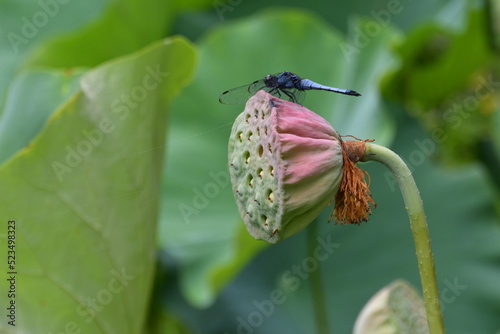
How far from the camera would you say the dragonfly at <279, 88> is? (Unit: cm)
57.6
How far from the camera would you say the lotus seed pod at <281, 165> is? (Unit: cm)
52.1
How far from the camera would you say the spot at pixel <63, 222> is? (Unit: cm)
74.7
